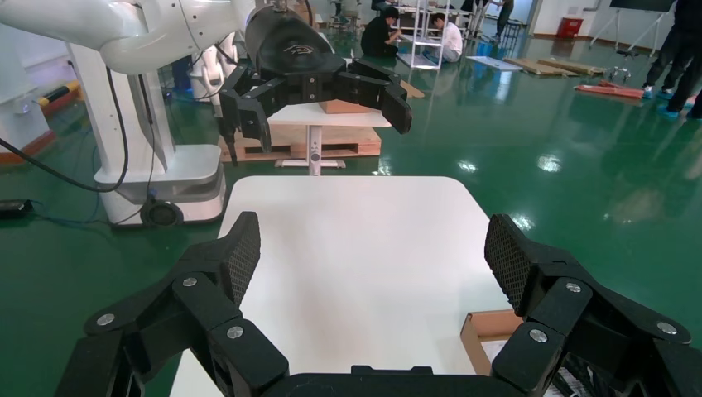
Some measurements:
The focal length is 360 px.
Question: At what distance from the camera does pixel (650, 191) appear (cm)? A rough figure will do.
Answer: approx. 244 centimetres

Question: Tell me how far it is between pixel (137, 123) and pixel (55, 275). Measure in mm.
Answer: approx. 782 millimetres

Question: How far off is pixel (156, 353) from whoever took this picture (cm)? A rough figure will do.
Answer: approx. 9 centimetres

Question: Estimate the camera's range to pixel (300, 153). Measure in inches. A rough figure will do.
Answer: approx. 99 inches

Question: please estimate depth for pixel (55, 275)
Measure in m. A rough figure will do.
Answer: approx. 1.61 metres

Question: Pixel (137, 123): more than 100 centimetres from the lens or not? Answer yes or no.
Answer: yes

